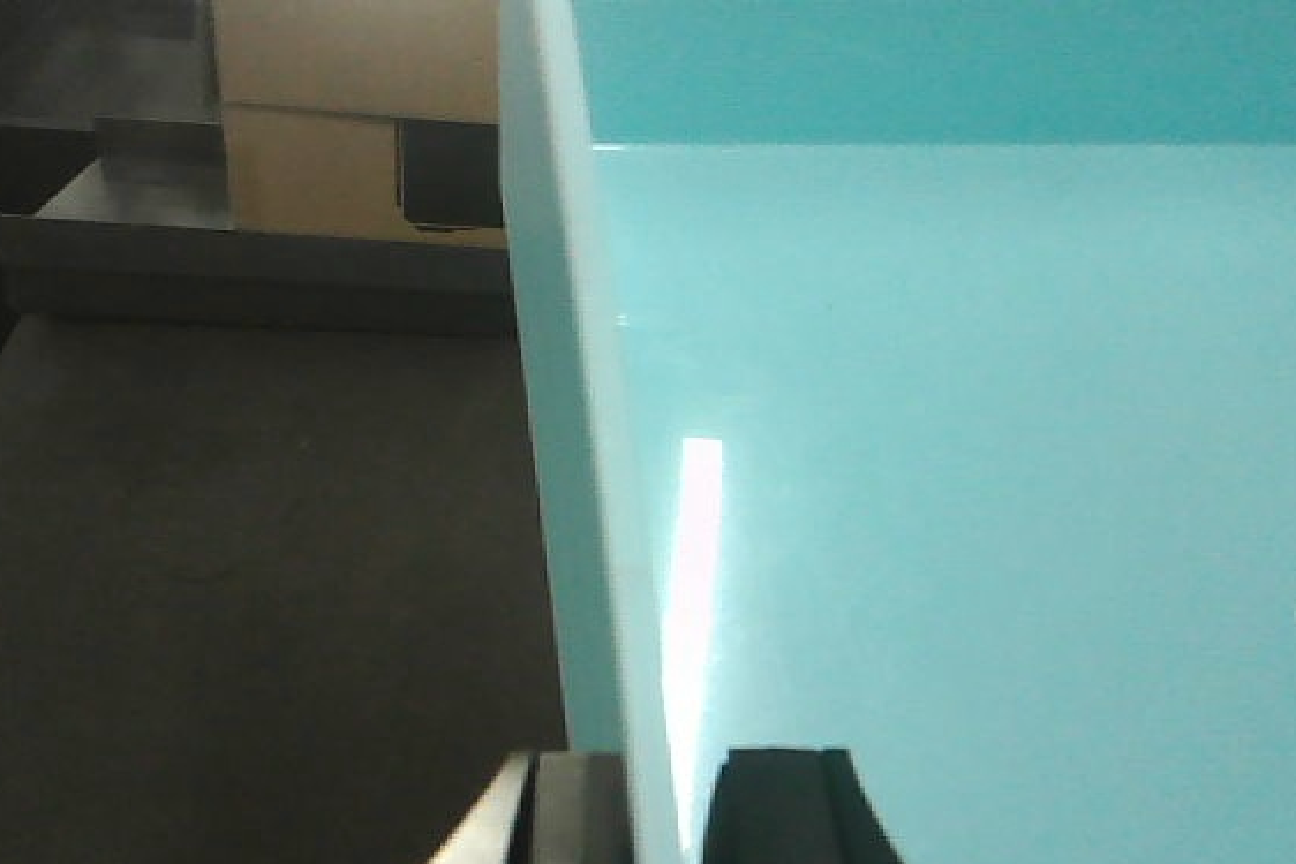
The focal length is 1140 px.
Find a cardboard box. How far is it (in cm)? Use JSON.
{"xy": [307, 171], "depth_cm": 75.8}
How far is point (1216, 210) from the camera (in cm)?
26.5
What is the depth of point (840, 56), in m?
0.239
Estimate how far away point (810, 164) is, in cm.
25.1
